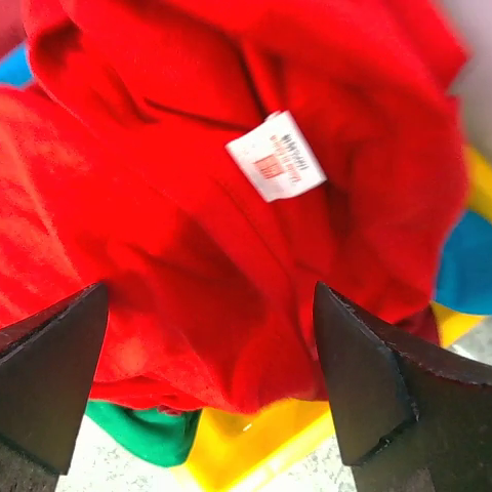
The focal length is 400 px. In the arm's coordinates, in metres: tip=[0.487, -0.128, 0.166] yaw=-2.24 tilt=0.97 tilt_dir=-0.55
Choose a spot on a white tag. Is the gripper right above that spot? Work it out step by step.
White tag: at (274, 156)
Where the gripper would land: (211, 293)
Offset right in the image ~ 0.026 m
Offset up in the image ~ 0.044 m
Image right, in the arm's axes = (cos(yaw), sin(yaw)) = (cos(-2.24), sin(-2.24)) = (-0.620, -0.784)
Image up, in the arm's axes = (-sin(yaw), cos(yaw)) = (0.784, -0.620)
Move = offset right * image right + offset up * image up = 0.026 * (-0.620, -0.784) + 0.044 * (0.784, -0.620) = (0.018, -0.048) m
Goal = tip + move = (0.487, -0.128) + (0.018, -0.048) = (0.505, -0.176) m
Distance to move = sqrt(0.018**2 + (-0.048)**2) = 0.051 m
Lined up (within 0.02 m)? 0.051 >= 0.02, so no
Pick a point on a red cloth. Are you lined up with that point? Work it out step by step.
Red cloth: at (24, 202)
Where the gripper would land: (211, 293)
Offset right in the image ~ -0.066 m
Offset up in the image ~ 0.034 m
Image right, in the arm's axes = (cos(yaw), sin(yaw)) = (cos(-2.24), sin(-2.24)) = (-0.620, -0.784)
Image up, in the arm's axes = (-sin(yaw), cos(yaw)) = (0.784, -0.620)
Move = offset right * image right + offset up * image up = -0.066 * (-0.620, -0.784) + 0.034 * (0.784, -0.620) = (0.068, 0.031) m
Goal = tip + move = (0.487, -0.128) + (0.068, 0.031) = (0.555, -0.097) m
Distance to move = sqrt(0.068**2 + 0.031**2) = 0.075 m
Lined up (within 0.02 m)? 0.075 >= 0.02, so no
